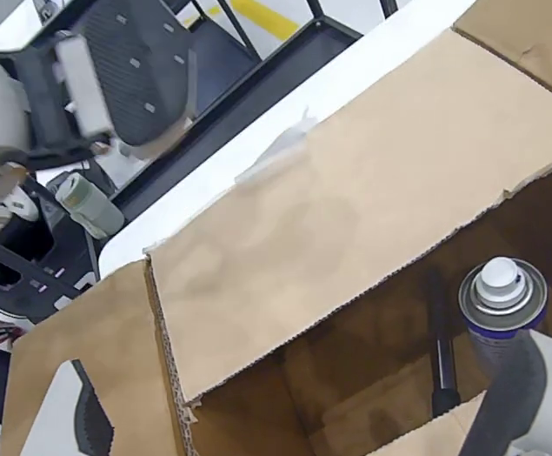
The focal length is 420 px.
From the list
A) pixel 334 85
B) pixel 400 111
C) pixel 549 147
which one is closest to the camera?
pixel 549 147

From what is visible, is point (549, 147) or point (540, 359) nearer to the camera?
point (540, 359)

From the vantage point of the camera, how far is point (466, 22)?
9.64 inches

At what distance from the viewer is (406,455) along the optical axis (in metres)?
0.133

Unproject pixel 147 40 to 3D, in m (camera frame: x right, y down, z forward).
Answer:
(-0.049, -0.068, 0.177)

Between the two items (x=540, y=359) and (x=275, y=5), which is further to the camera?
(x=275, y=5)

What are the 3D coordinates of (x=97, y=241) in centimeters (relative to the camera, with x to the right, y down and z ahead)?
(-40.2, 4.3, 98.5)

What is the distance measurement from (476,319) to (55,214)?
1.185 metres

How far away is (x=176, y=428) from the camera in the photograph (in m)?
0.192

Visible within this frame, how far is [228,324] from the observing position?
20.3cm

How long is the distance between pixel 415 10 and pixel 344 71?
0.119m

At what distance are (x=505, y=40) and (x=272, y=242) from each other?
0.156 metres

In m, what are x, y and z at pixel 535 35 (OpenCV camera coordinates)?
(0.123, -0.092, 0.208)

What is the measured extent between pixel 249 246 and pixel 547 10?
187 mm

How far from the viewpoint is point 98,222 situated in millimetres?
938

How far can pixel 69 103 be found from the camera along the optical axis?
0.186 meters

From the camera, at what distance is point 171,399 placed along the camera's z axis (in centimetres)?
20.5

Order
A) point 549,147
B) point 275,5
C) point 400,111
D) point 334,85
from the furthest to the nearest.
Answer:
1. point 275,5
2. point 334,85
3. point 400,111
4. point 549,147

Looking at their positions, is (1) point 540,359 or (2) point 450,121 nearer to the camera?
(1) point 540,359

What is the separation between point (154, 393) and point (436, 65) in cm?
23.0

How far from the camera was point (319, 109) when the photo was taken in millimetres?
554

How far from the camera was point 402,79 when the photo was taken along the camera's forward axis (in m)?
0.246

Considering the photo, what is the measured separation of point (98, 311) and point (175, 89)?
0.532ft
